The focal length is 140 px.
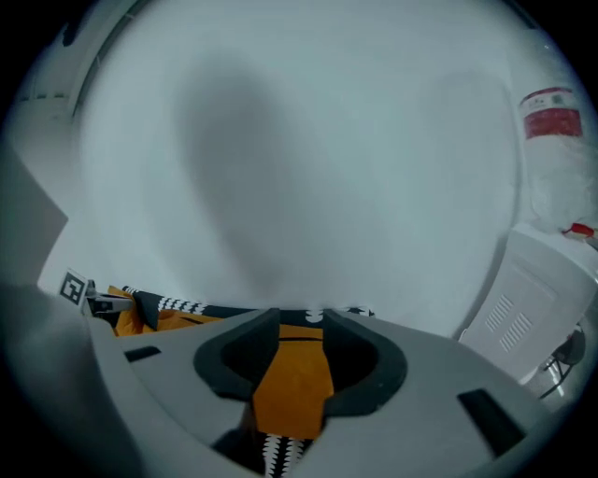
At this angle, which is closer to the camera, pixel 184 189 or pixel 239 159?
pixel 239 159

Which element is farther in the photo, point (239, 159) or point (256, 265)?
point (256, 265)

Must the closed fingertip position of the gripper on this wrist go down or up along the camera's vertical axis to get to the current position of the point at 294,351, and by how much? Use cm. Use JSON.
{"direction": "down", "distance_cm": 12.9}

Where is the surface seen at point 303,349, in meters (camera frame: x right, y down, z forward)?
(0.005, 0.178, 0.194)

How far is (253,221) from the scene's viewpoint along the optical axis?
280 millimetres

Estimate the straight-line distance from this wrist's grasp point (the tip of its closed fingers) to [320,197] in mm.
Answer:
194

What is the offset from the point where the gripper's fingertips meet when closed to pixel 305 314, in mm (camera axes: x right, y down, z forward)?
(19, 137, 228)

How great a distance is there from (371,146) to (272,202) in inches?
8.01

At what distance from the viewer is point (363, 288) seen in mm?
305

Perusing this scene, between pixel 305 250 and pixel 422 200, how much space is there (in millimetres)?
256

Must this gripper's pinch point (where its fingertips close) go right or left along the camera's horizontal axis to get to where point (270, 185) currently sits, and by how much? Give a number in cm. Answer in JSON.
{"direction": "left", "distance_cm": 4.8}

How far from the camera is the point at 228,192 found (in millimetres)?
263

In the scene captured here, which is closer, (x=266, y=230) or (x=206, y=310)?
(x=266, y=230)

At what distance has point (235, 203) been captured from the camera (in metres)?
0.270

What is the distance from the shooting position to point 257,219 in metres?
0.277

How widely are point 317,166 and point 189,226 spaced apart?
341 mm

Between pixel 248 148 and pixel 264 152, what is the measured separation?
0.035 m

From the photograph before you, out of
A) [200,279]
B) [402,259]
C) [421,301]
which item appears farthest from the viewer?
[200,279]

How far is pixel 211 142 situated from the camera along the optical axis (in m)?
0.227

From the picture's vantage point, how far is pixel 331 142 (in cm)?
20.6

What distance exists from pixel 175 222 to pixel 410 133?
576mm

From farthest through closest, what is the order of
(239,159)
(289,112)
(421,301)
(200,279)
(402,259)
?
(200,279) → (421,301) → (402,259) → (239,159) → (289,112)

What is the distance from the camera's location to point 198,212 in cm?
29.1

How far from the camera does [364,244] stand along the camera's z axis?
0.265 metres

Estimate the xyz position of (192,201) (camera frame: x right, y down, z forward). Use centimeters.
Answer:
(-25.9, -9.2, 28.2)

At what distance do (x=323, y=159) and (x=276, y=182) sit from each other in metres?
0.094

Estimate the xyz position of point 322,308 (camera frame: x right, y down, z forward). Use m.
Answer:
(0.058, 0.179, 0.342)
